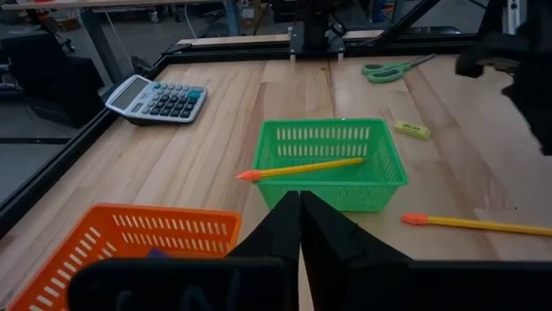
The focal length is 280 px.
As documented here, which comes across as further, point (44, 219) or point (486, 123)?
point (486, 123)

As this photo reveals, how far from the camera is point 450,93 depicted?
485 millimetres

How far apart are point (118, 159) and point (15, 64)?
2.07 m

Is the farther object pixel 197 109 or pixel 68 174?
pixel 197 109

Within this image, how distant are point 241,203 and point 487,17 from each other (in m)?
0.63

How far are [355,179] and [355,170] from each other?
0.01m

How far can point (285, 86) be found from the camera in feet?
1.80

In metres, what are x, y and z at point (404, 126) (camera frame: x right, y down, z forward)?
(0.187, -0.047, 0.413)

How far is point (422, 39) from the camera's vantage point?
2.095 ft

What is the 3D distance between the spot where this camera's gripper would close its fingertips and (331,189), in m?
0.17

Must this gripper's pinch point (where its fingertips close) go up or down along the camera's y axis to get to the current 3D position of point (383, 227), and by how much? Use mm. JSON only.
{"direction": "down", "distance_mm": 54}

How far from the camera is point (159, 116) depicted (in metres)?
0.47

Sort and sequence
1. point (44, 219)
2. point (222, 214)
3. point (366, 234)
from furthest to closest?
point (44, 219) > point (222, 214) > point (366, 234)

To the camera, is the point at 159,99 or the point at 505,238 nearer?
the point at 505,238

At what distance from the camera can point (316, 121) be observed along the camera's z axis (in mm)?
352

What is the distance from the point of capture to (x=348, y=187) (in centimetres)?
27.1

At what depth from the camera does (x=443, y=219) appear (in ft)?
0.94

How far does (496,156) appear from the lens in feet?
1.18

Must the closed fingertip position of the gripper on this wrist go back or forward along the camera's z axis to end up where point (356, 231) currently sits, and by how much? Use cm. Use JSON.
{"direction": "back", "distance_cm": 3.8}

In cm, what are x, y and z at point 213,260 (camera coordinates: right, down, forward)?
(-0.8, 1.3, 3.6)

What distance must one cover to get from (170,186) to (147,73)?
0.36m

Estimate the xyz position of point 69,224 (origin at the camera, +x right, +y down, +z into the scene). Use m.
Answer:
(-0.245, 0.078, 0.325)

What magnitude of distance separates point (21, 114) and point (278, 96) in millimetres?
2877

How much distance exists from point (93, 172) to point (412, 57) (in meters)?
0.65

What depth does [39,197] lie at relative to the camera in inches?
14.12

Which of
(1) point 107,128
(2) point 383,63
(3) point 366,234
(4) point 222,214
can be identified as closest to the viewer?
(3) point 366,234

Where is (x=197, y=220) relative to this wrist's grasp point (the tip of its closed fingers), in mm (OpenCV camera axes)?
(-85, 39, 148)
